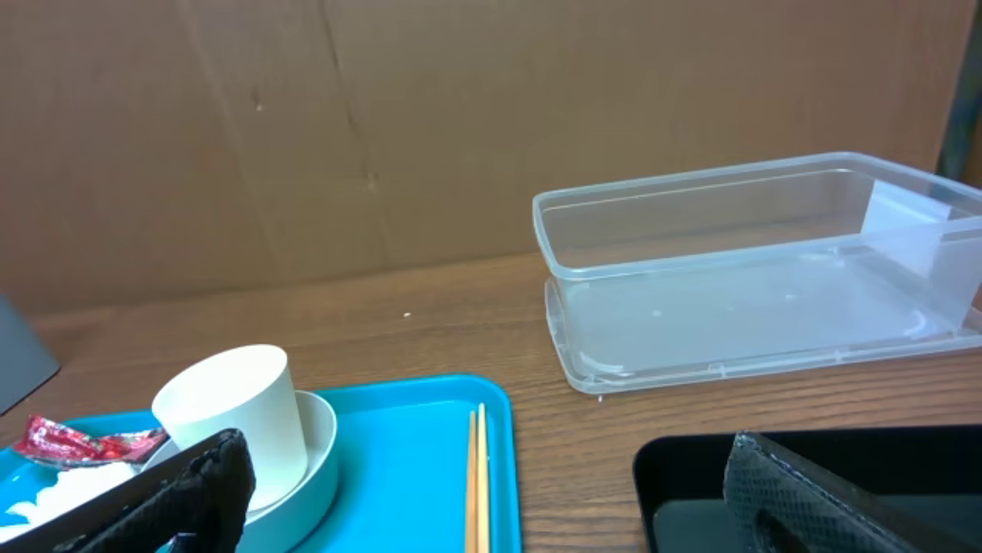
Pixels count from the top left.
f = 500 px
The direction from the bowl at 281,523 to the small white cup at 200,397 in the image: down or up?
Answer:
up
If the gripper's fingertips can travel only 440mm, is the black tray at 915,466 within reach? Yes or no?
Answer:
yes
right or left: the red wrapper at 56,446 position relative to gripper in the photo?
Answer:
left
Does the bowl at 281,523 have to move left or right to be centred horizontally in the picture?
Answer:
right
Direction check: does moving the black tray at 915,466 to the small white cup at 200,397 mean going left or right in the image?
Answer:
left
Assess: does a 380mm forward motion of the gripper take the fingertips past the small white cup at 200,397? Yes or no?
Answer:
yes
